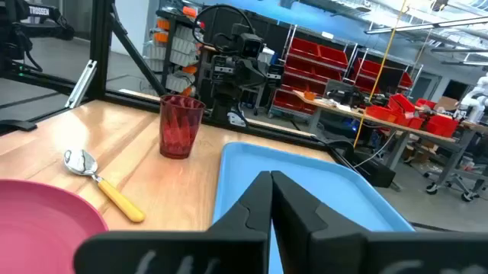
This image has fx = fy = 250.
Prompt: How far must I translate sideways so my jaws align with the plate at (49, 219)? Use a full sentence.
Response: Measured left/right from the fingertips, the plate at (49, 219) sits 22.8 centimeters to the left.

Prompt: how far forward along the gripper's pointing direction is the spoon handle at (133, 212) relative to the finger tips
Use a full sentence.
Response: In the pointing direction, the distance still to close between the jaws and the spoon handle at (133, 212) is 16.6 centimeters.

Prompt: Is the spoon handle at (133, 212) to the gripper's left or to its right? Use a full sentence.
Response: Relative to the gripper, the spoon handle at (133, 212) is on the left.

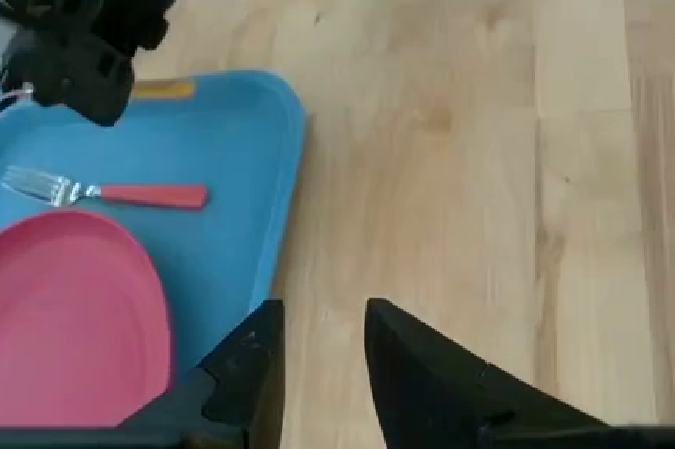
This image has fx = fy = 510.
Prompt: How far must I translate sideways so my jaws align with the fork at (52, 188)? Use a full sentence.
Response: Measured left/right from the fingertips, the fork at (52, 188) sits 21.0 centimeters to the left.

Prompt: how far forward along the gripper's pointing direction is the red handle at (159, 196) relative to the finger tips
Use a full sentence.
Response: In the pointing direction, the distance still to close between the jaws and the red handle at (159, 196) is 26.7 centimeters.

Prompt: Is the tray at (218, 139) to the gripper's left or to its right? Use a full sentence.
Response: Relative to the gripper, the tray at (218, 139) is on the left.

